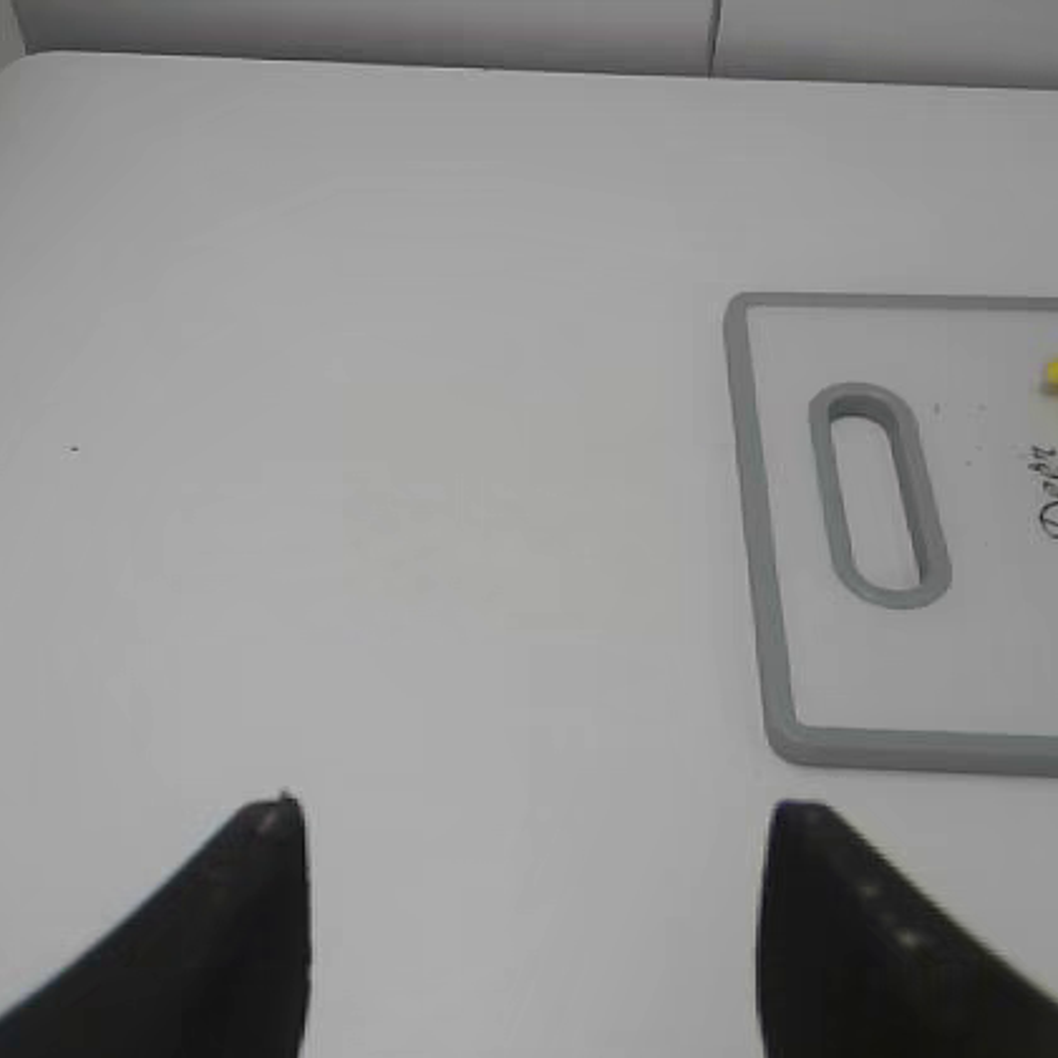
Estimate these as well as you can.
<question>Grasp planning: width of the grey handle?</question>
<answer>4.0 centimeters</answer>
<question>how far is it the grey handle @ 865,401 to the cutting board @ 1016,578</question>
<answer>9.6 centimeters</answer>
